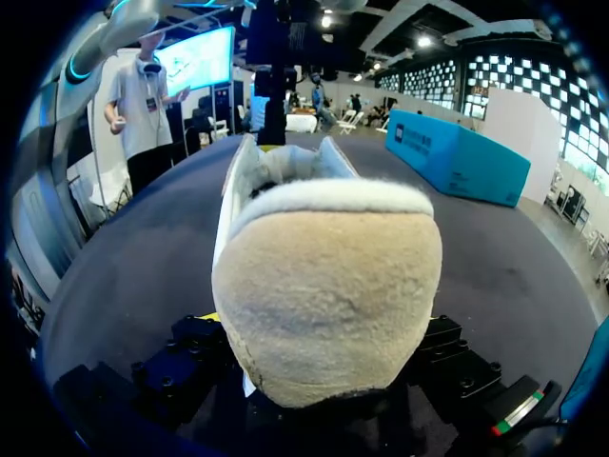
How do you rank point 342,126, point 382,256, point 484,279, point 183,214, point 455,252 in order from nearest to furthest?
point 382,256 < point 484,279 < point 455,252 < point 183,214 < point 342,126

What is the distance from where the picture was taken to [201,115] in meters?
2.588

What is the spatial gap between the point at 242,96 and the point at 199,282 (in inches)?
209.23

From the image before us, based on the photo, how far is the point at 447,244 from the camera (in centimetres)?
20.8

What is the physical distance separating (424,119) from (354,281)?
468 mm

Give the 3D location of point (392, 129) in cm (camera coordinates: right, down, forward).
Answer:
(23.4, -32.9, 53.6)

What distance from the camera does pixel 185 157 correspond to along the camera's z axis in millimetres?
2478

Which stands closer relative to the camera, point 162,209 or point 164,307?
point 164,307

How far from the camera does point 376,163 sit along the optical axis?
0.442m

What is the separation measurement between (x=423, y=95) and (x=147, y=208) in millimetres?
7567

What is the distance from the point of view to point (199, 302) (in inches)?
5.30

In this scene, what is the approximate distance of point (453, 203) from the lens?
0.302 meters

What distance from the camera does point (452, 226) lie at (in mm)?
240

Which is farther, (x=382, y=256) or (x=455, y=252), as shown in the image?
(x=455, y=252)

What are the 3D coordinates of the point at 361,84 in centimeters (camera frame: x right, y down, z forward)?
(138.9, -481.7, 502.9)

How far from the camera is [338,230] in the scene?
4.8cm

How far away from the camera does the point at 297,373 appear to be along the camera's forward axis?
48 millimetres

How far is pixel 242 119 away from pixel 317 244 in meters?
5.076

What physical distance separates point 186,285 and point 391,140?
2.082 ft

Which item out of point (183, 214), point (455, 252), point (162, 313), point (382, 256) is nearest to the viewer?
point (382, 256)

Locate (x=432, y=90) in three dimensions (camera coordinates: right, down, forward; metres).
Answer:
(3.836, -4.789, 4.606)

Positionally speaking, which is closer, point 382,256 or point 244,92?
point 382,256

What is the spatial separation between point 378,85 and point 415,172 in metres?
7.034
